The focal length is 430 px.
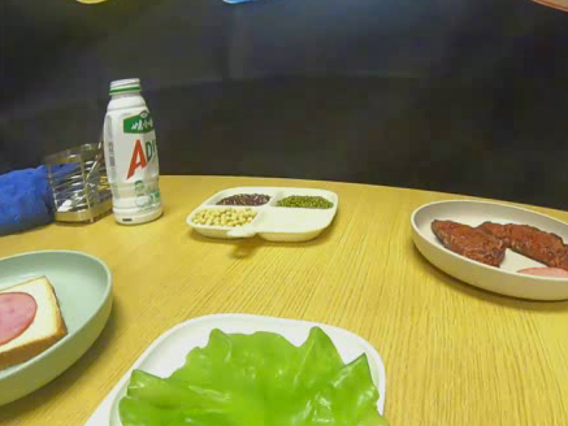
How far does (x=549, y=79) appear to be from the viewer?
0.57 meters

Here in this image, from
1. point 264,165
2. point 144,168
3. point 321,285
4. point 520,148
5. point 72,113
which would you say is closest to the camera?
point 321,285

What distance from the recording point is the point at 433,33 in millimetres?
615

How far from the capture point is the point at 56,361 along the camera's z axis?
0.21 meters

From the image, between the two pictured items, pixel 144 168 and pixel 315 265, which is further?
pixel 144 168

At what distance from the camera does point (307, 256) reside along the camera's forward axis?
0.40 m

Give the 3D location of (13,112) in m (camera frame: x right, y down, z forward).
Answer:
(-0.724, -0.366, 0.966)

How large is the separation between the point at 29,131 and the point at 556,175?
1.15 metres

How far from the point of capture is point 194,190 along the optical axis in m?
0.67

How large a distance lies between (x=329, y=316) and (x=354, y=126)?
458 mm

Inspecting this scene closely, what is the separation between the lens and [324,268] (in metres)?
0.37

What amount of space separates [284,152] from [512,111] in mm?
381

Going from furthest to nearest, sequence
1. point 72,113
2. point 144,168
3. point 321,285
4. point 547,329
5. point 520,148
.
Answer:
point 72,113 → point 520,148 → point 144,168 → point 321,285 → point 547,329

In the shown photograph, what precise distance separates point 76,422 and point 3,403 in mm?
50

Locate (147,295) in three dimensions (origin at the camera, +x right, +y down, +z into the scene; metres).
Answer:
(-0.115, 0.074, 0.336)

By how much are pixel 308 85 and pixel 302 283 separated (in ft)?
1.55

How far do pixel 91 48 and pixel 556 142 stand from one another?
972 mm

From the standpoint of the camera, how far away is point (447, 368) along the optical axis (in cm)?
23.0

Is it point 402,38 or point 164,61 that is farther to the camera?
point 164,61

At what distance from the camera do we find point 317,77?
0.69 m

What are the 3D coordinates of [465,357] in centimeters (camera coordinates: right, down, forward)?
(11.7, 10.2, 23.9)

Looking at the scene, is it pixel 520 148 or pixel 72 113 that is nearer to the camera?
pixel 520 148

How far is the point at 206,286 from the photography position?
349mm
